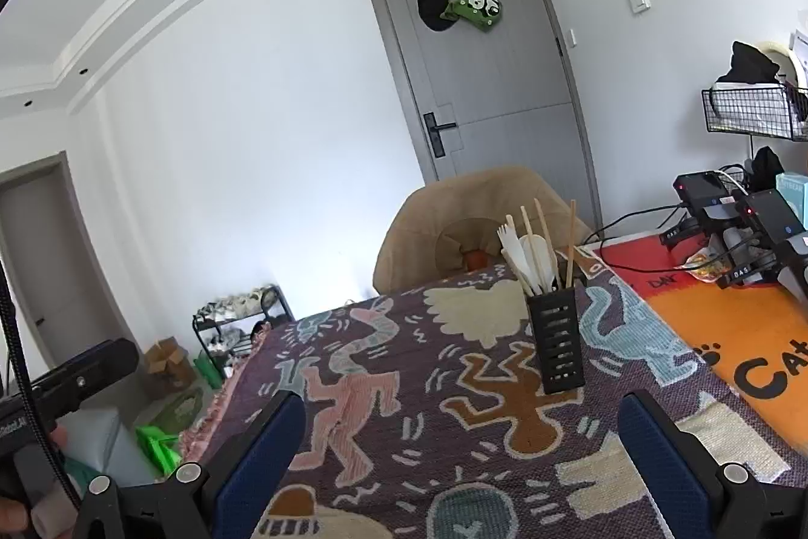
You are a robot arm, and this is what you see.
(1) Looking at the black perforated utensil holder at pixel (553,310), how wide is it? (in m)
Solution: About 0.044 metres across.
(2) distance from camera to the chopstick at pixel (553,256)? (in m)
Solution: I'd estimate 0.371 metres.
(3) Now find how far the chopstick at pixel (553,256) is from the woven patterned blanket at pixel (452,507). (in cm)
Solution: I get 25.8 centimetres.
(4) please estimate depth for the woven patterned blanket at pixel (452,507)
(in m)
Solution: Close to 0.281 metres.
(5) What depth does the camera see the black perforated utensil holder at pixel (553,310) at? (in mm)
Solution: About 342 millimetres from the camera.
